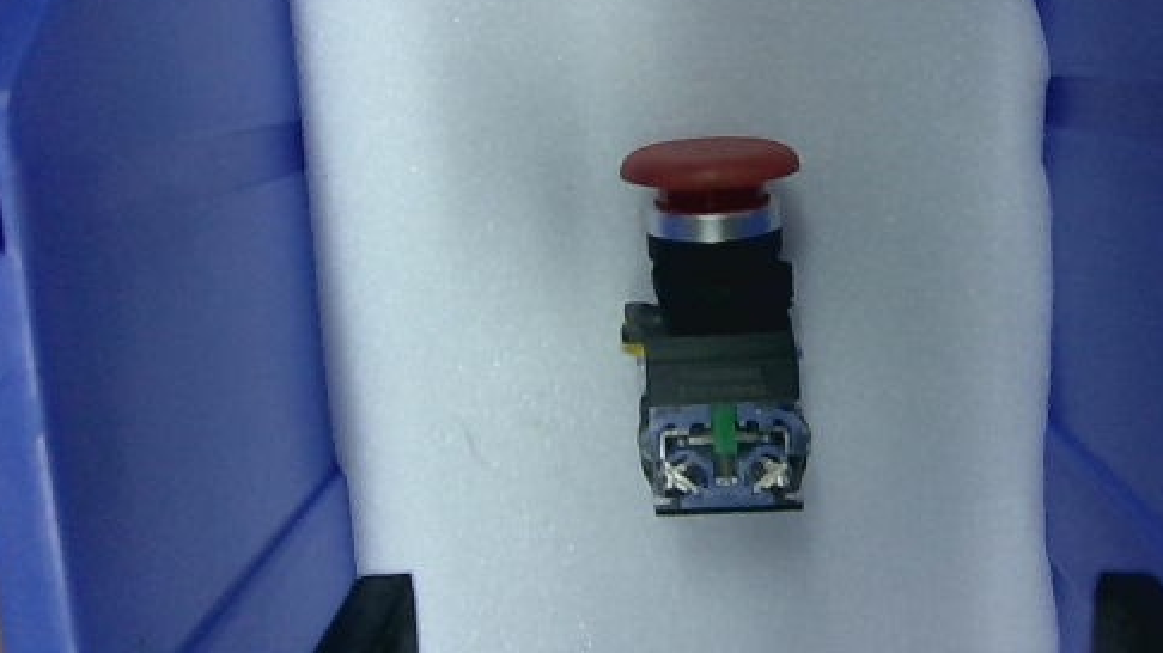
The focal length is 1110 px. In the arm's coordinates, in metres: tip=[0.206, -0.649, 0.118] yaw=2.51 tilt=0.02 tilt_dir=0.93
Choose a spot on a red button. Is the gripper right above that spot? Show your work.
Red button: pixel (719, 314)
Going straight down, the gripper lands at: (737, 422)
Offset right in the picture ≈ -0.004 m
Offset up in the picture ≈ 0.023 m
Picture right, in the arm's axes = (cos(yaw), sin(yaw)) = (cos(2.51), sin(2.51)) = (-0.807, 0.590)
Picture up, in the arm's axes = (-sin(yaw), cos(yaw)) = (-0.590, -0.807)
Move = offset right · picture right + offset up · picture up = -0.004 · (-0.807, 0.590) + 0.023 · (-0.590, -0.807) = (-0.010, -0.021) m
New position = tip + move = (0.206, -0.649) + (-0.010, -0.021) = (0.196, -0.670) m
Length of the move = √((-0.010)² + (-0.021)²) = 0.023 m
Lined up (within 0.02 m)? 0.023 ≥ 0.02, so no
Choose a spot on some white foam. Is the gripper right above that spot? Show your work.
White foam: pixel (455, 144)
Going straight down, the gripper lands at: (737, 422)
Offset right in the picture ≈ -0.063 m
Offset up in the picture ≈ 0.058 m
Picture right, in the arm's axes = (cos(yaw), sin(yaw)) = (cos(2.51), sin(2.51)) = (-0.807, 0.590)
Picture up, in the arm's axes = (-sin(yaw), cos(yaw)) = (-0.590, -0.807)
Move = offset right · picture right + offset up · picture up = -0.063 · (-0.807, 0.590) + 0.058 · (-0.590, -0.807) = (0.017, -0.084) m
New position = tip + move = (0.206, -0.649) + (0.017, -0.084) = (0.223, -0.733) m
Length of the move = √(0.017² + (-0.084)²) = 0.086 m
Lined up (within 0.02 m)? 0.086 ≥ 0.02, so no
